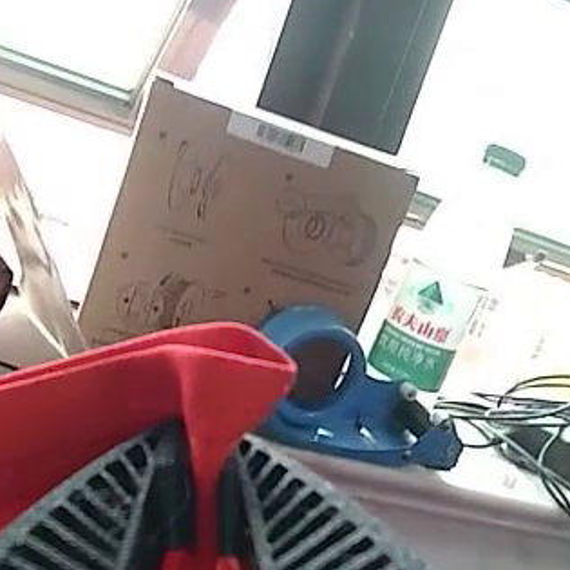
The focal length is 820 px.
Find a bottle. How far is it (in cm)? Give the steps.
Location: (435, 306)
Edges: (417, 248), (490, 284)
Size in pixels = sqrt((490 - 417)^2 + (284 - 248)^2) = 81 px
Physical size ≈ 5.7 cm
Distance = focal length * physical size / size in pixels = 820 * 5.7 / 81 = 57.7 cm
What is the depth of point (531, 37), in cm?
86.0
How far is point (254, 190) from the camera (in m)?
0.508
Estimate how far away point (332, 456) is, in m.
0.510
